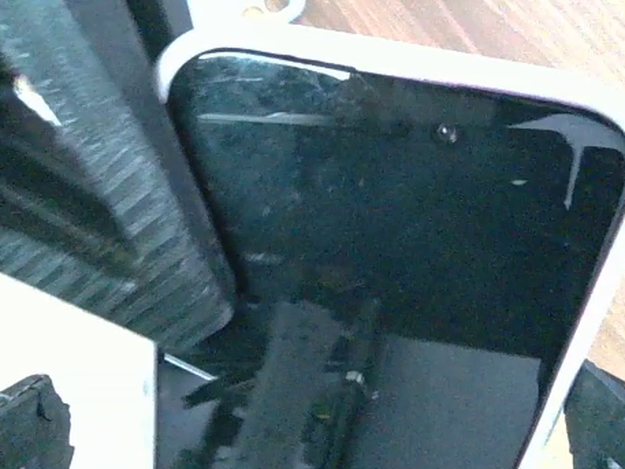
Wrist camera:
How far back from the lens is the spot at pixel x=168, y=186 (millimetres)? 74 millimetres
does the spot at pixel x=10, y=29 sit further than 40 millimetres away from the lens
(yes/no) yes
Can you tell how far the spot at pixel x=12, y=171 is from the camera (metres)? 0.087 metres
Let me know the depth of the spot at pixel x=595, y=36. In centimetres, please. 32.0 centimetres
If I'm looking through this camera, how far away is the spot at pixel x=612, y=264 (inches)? 3.1 inches
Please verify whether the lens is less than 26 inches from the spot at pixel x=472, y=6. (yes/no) yes
